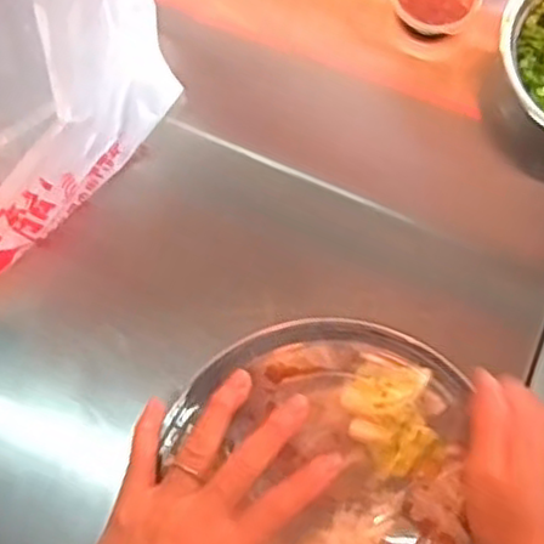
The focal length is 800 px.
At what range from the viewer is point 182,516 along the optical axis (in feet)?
1.478

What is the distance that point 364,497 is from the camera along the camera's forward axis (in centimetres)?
46.9

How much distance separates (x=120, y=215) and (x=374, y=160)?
176 mm

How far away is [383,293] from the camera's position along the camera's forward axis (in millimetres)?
518

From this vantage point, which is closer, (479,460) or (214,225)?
(479,460)

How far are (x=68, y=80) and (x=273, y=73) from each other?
0.154m

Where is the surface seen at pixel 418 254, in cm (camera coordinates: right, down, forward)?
(9.6, -1.2, 52.0)

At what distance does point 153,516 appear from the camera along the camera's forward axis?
451 millimetres

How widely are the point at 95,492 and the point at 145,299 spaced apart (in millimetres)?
119

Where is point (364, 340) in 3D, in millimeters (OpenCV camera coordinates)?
(56, 39, 485)

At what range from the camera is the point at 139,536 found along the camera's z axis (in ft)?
1.473

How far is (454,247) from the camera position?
20.53 inches

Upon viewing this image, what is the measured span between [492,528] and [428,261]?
6.53 inches

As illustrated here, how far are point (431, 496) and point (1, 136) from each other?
356 mm

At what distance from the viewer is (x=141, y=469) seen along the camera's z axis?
467 millimetres

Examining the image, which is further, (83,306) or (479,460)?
(83,306)

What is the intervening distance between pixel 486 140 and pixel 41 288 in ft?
1.027

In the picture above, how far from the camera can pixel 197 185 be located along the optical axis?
549mm

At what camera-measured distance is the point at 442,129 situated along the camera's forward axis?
0.538 m

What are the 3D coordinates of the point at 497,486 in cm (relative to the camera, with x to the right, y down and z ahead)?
(11.9, 11.1, 43.4)
